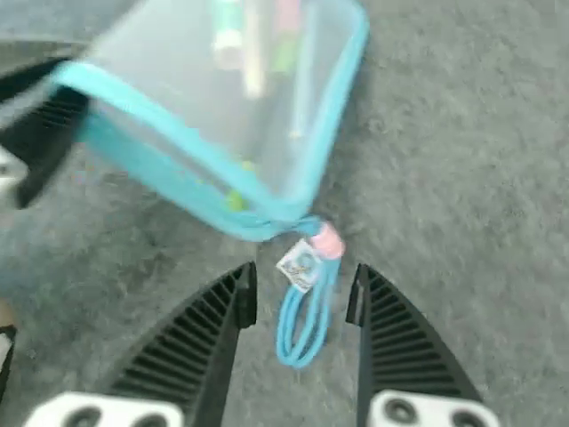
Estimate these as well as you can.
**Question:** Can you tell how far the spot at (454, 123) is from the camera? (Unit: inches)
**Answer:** 13 inches

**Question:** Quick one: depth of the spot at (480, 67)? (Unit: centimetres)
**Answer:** 33 centimetres

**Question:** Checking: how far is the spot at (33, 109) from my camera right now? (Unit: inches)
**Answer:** 7 inches

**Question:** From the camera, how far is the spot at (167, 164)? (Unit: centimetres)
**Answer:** 23 centimetres

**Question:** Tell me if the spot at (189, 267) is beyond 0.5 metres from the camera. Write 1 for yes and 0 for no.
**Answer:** 0

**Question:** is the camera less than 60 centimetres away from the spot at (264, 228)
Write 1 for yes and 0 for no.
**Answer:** 1

